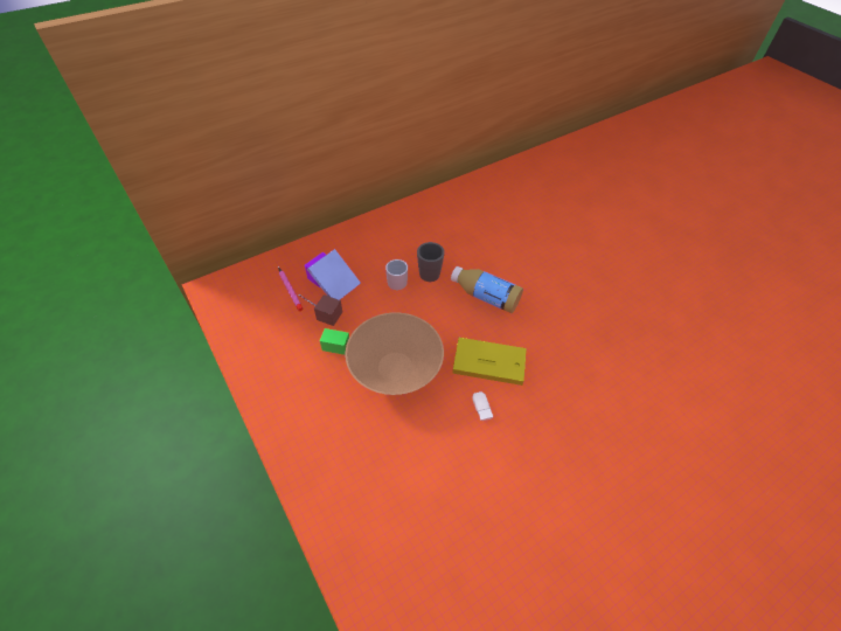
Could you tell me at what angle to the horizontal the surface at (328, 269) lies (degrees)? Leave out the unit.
37

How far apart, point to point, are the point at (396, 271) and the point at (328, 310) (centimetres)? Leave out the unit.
17

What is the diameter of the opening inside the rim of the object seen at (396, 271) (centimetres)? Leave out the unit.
4

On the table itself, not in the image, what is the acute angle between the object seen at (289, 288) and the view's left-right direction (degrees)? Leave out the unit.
61

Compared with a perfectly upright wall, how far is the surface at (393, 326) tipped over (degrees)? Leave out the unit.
43

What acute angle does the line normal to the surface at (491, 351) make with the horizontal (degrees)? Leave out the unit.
90

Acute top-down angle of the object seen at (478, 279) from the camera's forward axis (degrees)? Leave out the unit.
61

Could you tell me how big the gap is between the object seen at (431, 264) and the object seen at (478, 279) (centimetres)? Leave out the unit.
3

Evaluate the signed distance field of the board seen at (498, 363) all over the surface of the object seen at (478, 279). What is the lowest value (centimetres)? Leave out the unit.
7

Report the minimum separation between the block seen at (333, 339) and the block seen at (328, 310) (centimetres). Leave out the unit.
3

